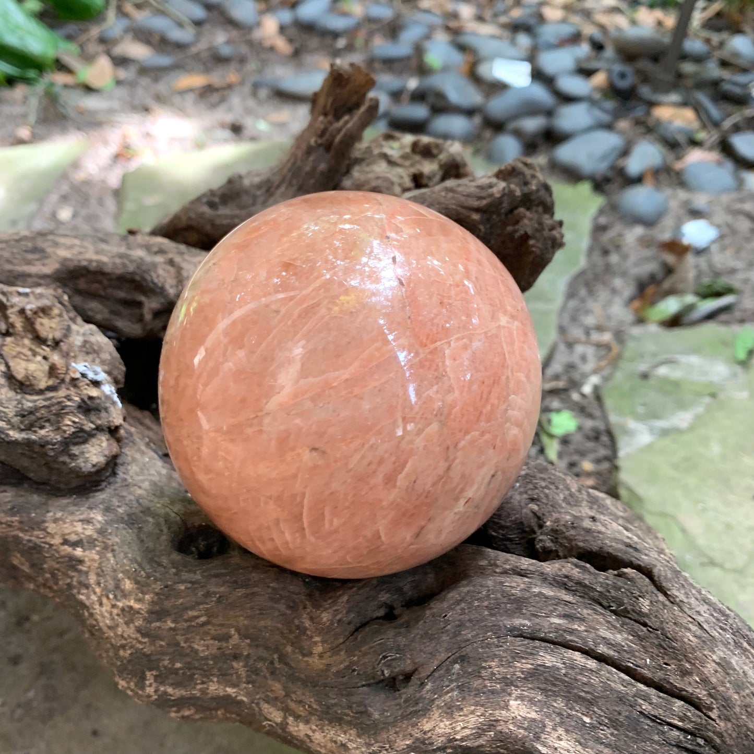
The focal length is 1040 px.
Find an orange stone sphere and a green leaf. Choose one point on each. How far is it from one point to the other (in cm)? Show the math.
Orange stone sphere: pixel (350, 384), depth: about 30.6 cm
Green leaf: pixel (669, 308), depth: about 53.7 cm
Offset across the image: about 16.3 cm
Depth offset = 53.7 - 30.6 = 23.1 cm
Total distance = sqrt(offset across the image^2 + depth offset^2) = sqrt(16.3^2 + 23.1^2) = 28.3 cm
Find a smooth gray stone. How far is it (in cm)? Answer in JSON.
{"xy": [519, 103], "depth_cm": 63.0}
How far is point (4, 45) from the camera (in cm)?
62.8
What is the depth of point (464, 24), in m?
0.722
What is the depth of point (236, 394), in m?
0.313
